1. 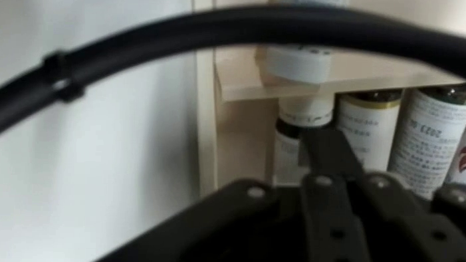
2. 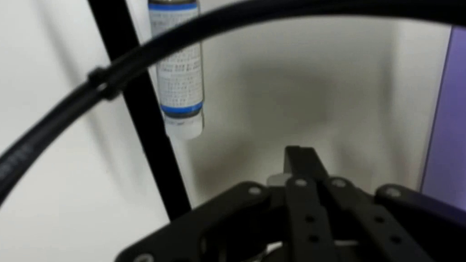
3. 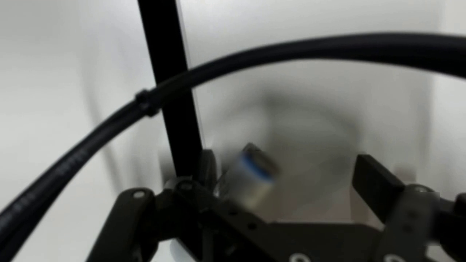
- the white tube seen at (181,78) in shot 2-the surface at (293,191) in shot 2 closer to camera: the surface at (293,191) in shot 2
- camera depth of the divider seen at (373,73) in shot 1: 17.7 centimetres
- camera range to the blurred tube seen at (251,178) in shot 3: 16.5 centimetres
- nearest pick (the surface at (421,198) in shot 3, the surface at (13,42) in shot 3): the surface at (421,198) in shot 3
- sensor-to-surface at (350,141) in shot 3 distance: 16.2 centimetres
